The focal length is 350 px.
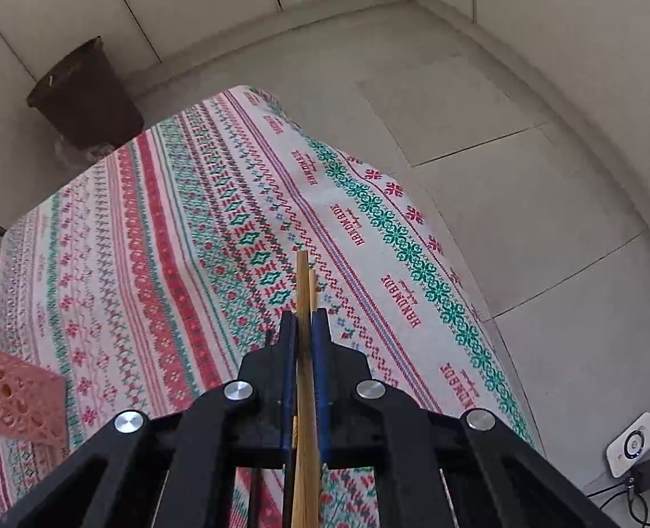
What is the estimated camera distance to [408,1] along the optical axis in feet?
2.931

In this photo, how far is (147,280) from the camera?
0.850 feet

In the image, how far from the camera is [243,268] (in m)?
0.255

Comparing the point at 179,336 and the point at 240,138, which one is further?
the point at 240,138

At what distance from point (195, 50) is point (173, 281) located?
0.938 metres

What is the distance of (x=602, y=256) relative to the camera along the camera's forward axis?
1.441 feet

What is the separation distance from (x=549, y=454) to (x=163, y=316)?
1.592ft

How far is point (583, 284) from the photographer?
43.2 centimetres

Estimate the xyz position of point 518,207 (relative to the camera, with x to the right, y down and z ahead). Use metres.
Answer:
(0.320, -0.086, 0.513)

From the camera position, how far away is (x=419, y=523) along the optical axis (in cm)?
4.4

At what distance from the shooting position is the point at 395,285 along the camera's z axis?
227 mm

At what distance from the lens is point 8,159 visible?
0.589 m

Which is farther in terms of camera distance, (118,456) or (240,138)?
(240,138)

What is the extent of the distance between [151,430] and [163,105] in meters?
1.049

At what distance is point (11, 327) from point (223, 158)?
321 mm

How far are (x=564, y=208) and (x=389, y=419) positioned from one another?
1.928 ft

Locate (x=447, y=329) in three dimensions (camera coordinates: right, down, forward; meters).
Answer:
(0.076, 0.041, 0.205)

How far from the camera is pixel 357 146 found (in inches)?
25.14

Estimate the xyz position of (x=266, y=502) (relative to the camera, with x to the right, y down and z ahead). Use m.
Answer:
(-0.033, 0.148, 0.178)

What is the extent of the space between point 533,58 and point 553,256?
1.335 feet

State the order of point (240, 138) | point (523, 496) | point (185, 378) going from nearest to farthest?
point (523, 496) < point (185, 378) < point (240, 138)

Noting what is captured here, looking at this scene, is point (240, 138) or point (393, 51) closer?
point (240, 138)

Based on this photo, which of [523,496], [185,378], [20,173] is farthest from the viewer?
[20,173]
